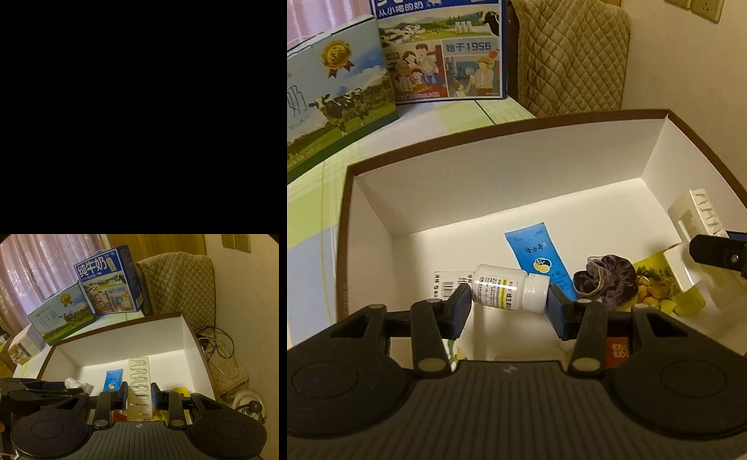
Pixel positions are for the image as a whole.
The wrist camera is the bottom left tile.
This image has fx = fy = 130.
Check which of point <159, 260> and the cream slotted plastic holder seen at <139, 387> is farther from the camera.
A: the cream slotted plastic holder seen at <139, 387>
B: point <159, 260>
Answer: B
In the actual world, point <249, 342> is how far from the cream slotted plastic holder seen at <139, 387>?
A: 1292 mm
B: 2550 mm
C: 654 mm
D: 5035 mm
Answer: C
Check the photo: how much farther is point <211, 306> than point <87, 377>?
A: 182 mm
B: 302 mm
C: 500 mm
D: 110 mm
Answer: B
What distance separates point <76, 368> from the camera?
A: 541 mm
B: 270 mm
C: 191 mm
D: 383 mm
Answer: D
Of point <249, 342> and point <135, 344>, which sits deeper in the scene?
A: point <135, 344>
B: point <249, 342>
Answer: B
Could you work out the distance between point <135, 344> and point <87, 377>?
A: 172 mm
B: 103 mm
C: 62 mm
D: 37 mm
Answer: A
